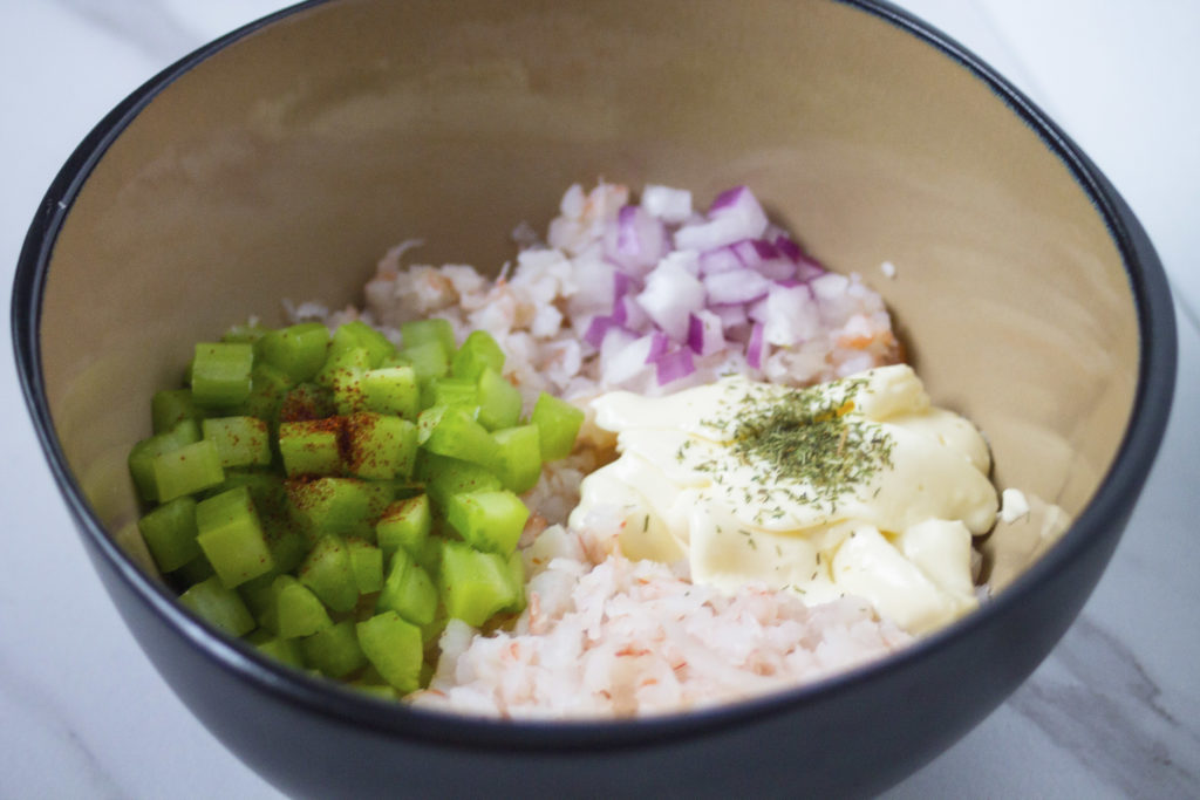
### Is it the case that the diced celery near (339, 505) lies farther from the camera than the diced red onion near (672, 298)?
no

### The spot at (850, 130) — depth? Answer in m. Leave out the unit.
0.264

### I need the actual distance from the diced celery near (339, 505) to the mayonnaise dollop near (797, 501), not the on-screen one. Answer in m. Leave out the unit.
0.065

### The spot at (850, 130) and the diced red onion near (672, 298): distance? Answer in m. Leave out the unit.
0.039

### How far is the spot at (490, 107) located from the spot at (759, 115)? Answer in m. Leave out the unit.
0.044

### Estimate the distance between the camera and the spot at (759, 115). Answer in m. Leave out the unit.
0.271

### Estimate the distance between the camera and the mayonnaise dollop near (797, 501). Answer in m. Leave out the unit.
0.237

